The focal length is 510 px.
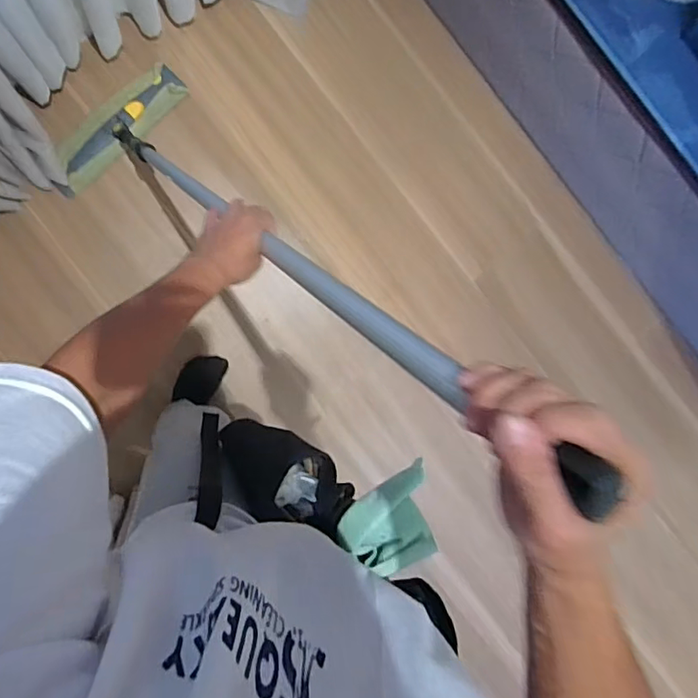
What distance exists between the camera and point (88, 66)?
1.038 metres

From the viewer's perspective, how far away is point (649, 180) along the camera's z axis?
1162mm

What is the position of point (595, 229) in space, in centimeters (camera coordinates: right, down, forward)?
(62.8, -33.3, 140.8)

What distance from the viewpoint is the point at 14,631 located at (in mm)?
173

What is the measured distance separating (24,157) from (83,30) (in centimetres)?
33.3

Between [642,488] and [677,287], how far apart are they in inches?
20.60

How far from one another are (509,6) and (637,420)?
3.447 ft

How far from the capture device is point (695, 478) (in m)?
1.520

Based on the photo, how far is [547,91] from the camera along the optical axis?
1.178m

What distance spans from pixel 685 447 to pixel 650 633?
0.450 meters

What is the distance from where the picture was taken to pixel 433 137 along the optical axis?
51.99 inches

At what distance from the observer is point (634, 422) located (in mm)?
1449

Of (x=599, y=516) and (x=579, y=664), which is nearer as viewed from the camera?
(x=599, y=516)

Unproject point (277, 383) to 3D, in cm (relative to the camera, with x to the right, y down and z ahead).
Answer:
(-18.2, 6.5, 124.7)

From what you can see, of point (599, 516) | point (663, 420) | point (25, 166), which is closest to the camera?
point (599, 516)

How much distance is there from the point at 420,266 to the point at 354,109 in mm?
440

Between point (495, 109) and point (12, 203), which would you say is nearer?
point (12, 203)

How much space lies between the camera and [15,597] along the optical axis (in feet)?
0.595

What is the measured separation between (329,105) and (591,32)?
576mm

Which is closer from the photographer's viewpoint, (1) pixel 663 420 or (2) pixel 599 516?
(2) pixel 599 516

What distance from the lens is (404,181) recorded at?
4.333 feet

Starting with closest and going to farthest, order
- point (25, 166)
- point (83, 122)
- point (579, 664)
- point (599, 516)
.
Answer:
point (599, 516) < point (579, 664) < point (25, 166) < point (83, 122)

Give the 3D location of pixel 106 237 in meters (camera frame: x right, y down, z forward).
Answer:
(-0.595, -0.277, 1.155)
